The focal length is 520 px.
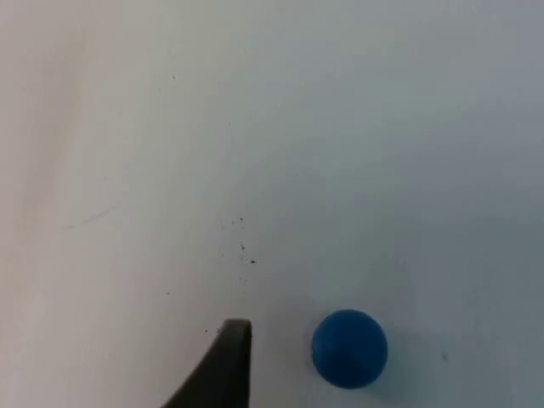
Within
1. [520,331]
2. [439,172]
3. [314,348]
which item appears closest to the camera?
[314,348]

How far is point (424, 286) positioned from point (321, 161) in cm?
11.1

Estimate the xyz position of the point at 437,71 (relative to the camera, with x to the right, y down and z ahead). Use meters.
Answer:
(0.127, -0.112, 0.399)

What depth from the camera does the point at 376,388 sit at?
312 millimetres

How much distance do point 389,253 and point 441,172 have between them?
0.241 ft

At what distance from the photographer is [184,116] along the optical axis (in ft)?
1.25

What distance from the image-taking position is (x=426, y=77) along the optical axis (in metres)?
0.40

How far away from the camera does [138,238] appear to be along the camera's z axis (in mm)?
345

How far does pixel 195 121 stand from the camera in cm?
38.0

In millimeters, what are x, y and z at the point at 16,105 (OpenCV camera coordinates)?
(-186, -83, 381)

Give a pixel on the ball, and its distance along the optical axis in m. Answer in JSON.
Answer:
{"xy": [349, 348], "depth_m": 0.285}

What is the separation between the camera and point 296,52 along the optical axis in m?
0.40

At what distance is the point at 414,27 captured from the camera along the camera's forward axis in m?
0.41

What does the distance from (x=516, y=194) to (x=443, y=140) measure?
0.06 metres

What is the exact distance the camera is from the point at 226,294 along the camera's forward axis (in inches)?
13.08

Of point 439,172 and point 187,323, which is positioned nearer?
point 187,323

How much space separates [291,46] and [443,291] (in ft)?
0.71

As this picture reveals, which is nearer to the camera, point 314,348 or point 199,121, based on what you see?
point 314,348
